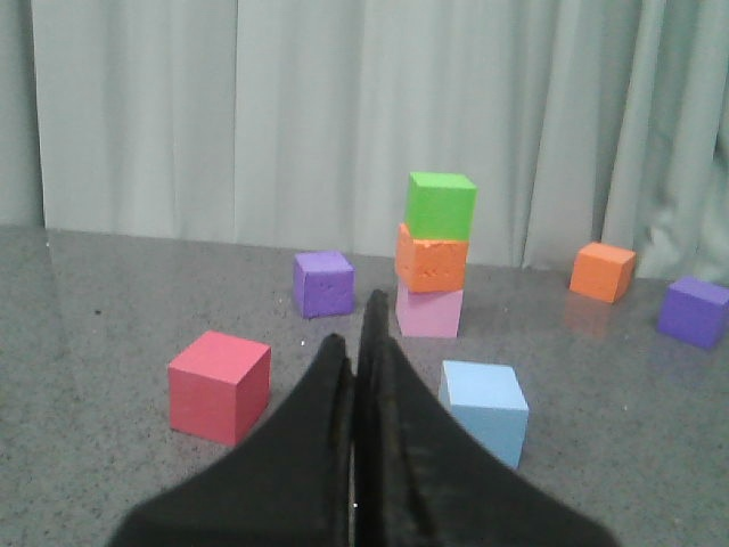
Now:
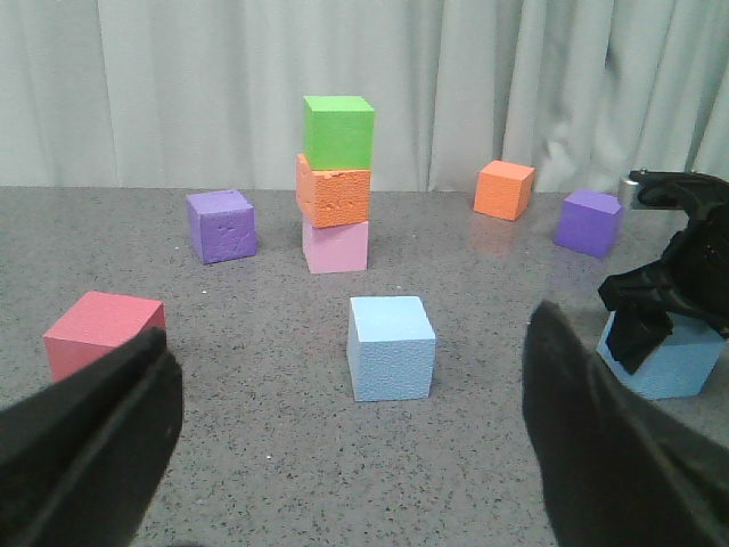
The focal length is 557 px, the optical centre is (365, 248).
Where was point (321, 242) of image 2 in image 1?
[415, 306]
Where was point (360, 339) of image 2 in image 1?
[451, 401]
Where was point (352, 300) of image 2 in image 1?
[444, 363]
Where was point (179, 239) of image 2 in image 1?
[283, 294]
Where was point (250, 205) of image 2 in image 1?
[350, 267]
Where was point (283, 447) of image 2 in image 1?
hidden
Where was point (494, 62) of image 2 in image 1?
[596, 147]
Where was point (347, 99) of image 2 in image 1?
[451, 174]
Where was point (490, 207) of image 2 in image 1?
[587, 288]
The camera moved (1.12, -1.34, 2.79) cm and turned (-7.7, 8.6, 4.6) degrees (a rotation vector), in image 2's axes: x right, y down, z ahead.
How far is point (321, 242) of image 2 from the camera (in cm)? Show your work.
Same point in image 1: (415, 306)
Lens distortion: small
Without the rotation = (415, 306) rotated by (7.7, -8.6, -4.6) degrees = (333, 230)
Shift in x = 333 − 321 = 12 px
Pixels from centre = 333 − 365 = -32 px
Depth = (focal length × move right − pixels from centre × move ahead) / shift = (557 × 1.12 − (-32) × 2.79) / 12 = (623.84 − (-89.28)) / 12 = 713.12 / 12 = 59.4 cm
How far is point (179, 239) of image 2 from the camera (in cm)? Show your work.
Same point in image 1: (283, 294)
Lens distortion: small
Without the rotation = (283, 294) rotated by (7.7, -8.6, -4.6) degrees = (196, 229)
Shift in x = 196 − 179 = 17 px
Pixels from centre = 196 − 365 = -169 px
Depth = (focal length × move right − pixels from centre × move ahead) / shift = (557 × 1.12 − (-169) × 2.79) / 17 = (623.84 − (-471.51)) / 17 = 1095.35 / 17 = 64.4 cm
